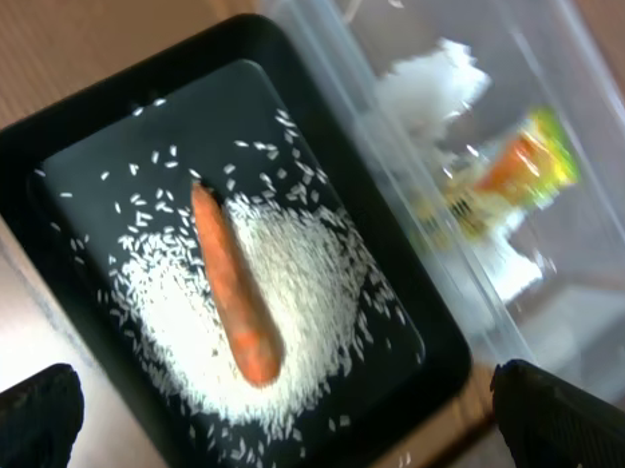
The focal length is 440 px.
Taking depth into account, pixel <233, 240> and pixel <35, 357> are 13.9 centimetres apart.
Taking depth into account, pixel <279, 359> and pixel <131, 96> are 18.4 centimetres apart.
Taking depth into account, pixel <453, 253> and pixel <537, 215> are 10.4 centimetres apart.
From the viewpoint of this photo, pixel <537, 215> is 34.8 centimetres away.
